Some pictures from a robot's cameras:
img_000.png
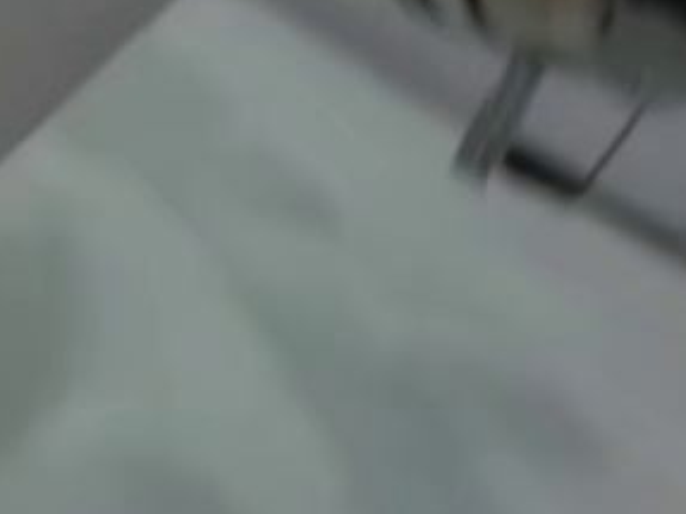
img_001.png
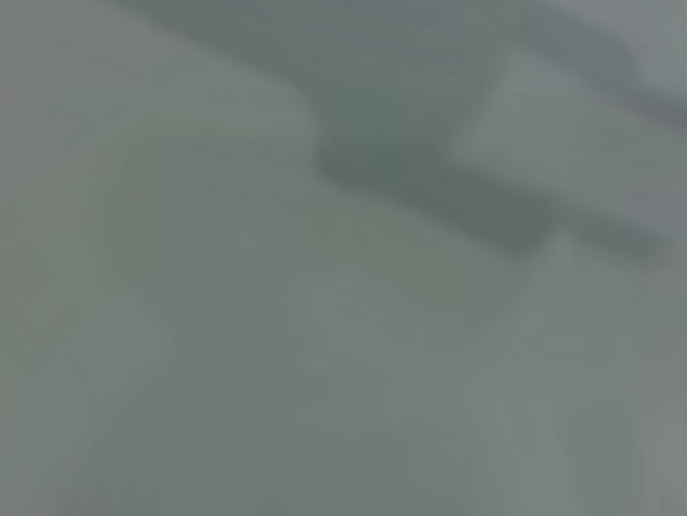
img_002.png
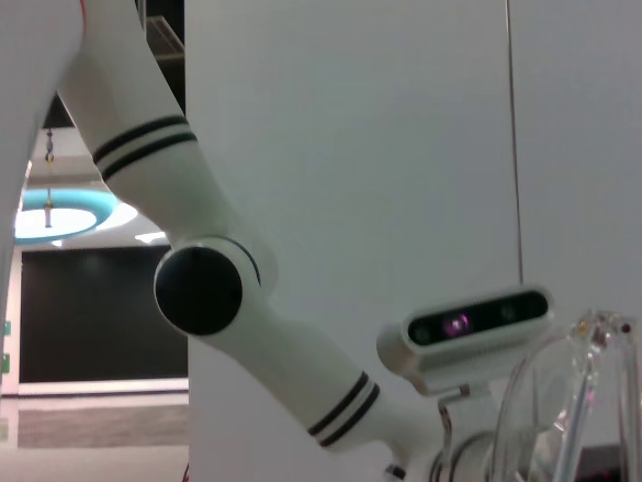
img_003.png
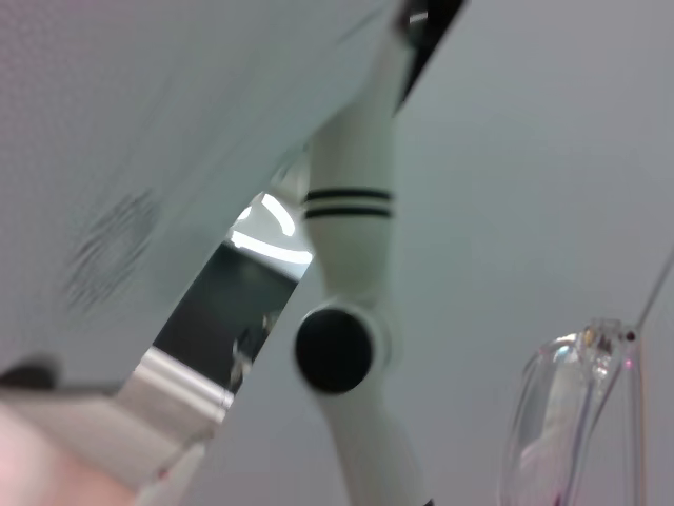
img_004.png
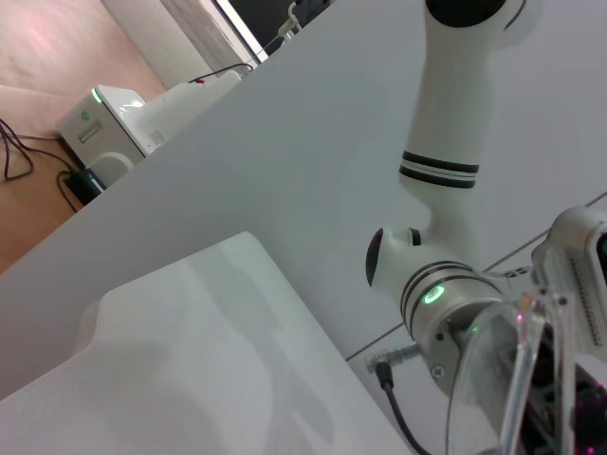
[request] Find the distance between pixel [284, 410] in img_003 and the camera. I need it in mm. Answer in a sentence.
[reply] The camera sees pixel [284, 410] in img_003 at a depth of 782 millimeters.
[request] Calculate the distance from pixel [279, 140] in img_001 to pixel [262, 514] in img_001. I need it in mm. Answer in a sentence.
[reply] Taking depth into account, pixel [279, 140] in img_001 and pixel [262, 514] in img_001 are 111 millimeters apart.
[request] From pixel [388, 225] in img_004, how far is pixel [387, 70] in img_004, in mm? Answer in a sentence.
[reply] The vector from pixel [388, 225] in img_004 to pixel [387, 70] in img_004 has a length of 197 millimeters.
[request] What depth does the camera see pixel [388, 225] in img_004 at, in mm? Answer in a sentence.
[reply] The distance between the lens and pixel [388, 225] in img_004 is 750 millimeters.
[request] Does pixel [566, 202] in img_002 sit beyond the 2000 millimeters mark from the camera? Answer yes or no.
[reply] no
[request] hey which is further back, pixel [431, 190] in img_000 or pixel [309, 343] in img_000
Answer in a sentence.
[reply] Depth comparison of pixel [431, 190] in img_000 and pixel [309, 343] in img_000: the farther is pixel [431, 190] in img_000.
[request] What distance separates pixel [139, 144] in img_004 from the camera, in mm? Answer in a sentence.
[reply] The image puts pixel [139, 144] in img_004 at a depth of 2071 millimeters.
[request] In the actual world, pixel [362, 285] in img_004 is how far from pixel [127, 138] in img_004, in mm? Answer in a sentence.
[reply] The vector from pixel [362, 285] in img_004 to pixel [127, 138] in img_004 has a length of 1562 millimeters.
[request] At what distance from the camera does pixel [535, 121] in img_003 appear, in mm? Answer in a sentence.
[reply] The distance between the lens and pixel [535, 121] in img_003 is 848 millimeters.
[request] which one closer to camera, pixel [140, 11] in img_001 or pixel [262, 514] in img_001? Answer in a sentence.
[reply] Between pixel [140, 11] in img_001 and pixel [262, 514] in img_001, the lens is nearest to pixel [262, 514] in img_001.
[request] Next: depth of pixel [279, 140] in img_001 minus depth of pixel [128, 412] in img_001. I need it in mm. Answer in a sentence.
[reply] Along the optical axis, pixel [279, 140] in img_001 is offset behind pixel [128, 412] in img_001 by 68 millimeters.
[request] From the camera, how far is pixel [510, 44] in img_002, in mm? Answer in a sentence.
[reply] Relative to the camera, pixel [510, 44] in img_002 sits at a depth of 766 millimeters.
